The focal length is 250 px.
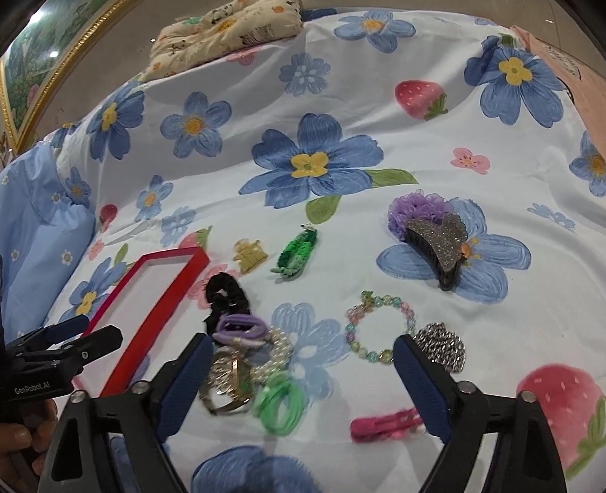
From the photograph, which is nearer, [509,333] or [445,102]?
[509,333]

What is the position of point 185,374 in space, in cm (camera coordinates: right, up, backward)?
(-4.4, -4.7, -7.7)

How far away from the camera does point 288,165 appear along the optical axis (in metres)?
0.494

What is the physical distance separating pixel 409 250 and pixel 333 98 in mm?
384

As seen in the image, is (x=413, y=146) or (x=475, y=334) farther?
(x=413, y=146)

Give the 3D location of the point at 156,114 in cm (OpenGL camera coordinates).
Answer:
(-35.5, 33.4, -47.3)

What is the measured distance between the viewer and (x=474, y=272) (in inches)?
7.97

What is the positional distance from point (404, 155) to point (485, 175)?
15.4 centimetres

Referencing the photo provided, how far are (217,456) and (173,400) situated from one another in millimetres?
114

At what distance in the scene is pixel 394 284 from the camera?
0.224 metres

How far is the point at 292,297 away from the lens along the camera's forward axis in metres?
0.256

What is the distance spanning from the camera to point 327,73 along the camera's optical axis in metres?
0.440

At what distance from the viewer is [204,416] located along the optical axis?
170mm

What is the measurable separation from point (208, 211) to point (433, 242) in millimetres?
411

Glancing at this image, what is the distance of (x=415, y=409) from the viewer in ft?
0.427

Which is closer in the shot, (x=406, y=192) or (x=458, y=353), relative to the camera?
(x=458, y=353)

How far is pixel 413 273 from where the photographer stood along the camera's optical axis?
229 mm

